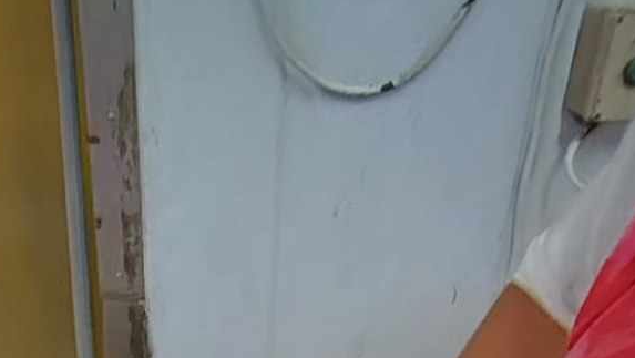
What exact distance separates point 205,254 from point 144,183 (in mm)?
131

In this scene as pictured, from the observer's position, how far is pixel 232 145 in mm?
768

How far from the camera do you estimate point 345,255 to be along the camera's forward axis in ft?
2.74

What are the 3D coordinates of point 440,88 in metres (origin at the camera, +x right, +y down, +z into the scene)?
(0.131, -0.097, 0.743)

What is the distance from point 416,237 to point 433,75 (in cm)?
21.7

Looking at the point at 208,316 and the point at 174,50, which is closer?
the point at 174,50

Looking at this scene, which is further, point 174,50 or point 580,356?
point 174,50

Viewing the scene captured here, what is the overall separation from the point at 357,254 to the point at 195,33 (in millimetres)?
389

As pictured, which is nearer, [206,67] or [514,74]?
[206,67]

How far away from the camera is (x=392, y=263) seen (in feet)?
2.83

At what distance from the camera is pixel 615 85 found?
749 mm

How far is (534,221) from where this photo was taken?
2.884ft

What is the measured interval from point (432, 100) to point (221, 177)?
25.1 cm

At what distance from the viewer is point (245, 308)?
84.5cm

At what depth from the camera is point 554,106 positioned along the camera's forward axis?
816mm

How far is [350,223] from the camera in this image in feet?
2.67

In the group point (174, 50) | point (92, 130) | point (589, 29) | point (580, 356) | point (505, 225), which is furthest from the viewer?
point (505, 225)

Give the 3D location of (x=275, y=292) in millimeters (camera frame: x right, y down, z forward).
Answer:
(-51, 137, 836)

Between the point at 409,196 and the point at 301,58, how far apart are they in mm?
223

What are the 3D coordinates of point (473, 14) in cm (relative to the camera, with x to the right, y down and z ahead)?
(15.9, -16.8, 71.1)

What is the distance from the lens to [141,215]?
28.84 inches

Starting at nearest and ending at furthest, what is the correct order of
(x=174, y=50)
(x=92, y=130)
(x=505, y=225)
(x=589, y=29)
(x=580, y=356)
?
(x=580, y=356) → (x=174, y=50) → (x=92, y=130) → (x=589, y=29) → (x=505, y=225)

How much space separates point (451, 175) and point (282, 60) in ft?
0.85
